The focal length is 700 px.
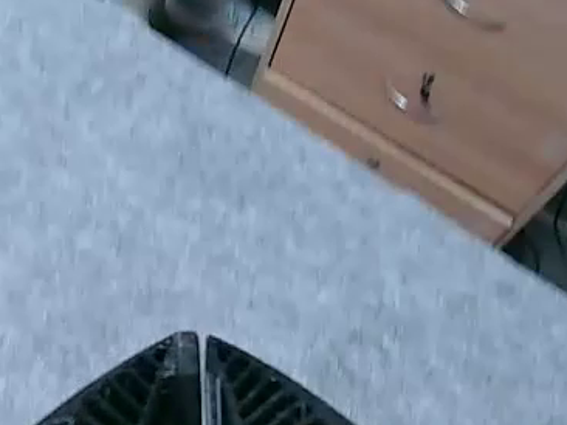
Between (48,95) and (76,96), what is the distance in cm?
1.5

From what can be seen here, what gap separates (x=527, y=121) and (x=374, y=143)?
8.69 inches

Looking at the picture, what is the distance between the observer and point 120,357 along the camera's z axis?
0.302 m

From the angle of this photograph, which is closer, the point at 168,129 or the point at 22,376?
the point at 22,376

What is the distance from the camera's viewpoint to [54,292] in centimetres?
31.4

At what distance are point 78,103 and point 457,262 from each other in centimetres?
22.2

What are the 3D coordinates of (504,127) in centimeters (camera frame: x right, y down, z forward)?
(30.5, -11.7, 101.4)

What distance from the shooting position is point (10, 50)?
0.402 m

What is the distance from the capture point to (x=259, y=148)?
393 millimetres

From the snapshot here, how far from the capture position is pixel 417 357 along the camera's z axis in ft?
1.086

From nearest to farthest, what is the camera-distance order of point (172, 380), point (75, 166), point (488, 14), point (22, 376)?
point (172, 380) < point (22, 376) < point (75, 166) < point (488, 14)

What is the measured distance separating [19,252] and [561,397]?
0.261 m

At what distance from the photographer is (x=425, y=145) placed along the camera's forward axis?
108.5cm

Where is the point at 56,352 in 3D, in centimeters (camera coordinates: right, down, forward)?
(-9.8, 6.1, 29.7)

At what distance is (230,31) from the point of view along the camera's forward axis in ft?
4.614

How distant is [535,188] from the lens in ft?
3.481

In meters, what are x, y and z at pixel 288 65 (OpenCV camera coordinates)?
(0.008, -0.223, 1.087)

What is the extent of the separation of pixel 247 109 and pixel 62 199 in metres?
0.122

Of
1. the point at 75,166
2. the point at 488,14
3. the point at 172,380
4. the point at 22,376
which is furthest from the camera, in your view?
the point at 488,14

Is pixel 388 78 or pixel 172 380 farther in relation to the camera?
pixel 388 78

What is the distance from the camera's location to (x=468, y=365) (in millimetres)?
334

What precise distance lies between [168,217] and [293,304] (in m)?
0.077

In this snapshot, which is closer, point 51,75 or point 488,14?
point 51,75
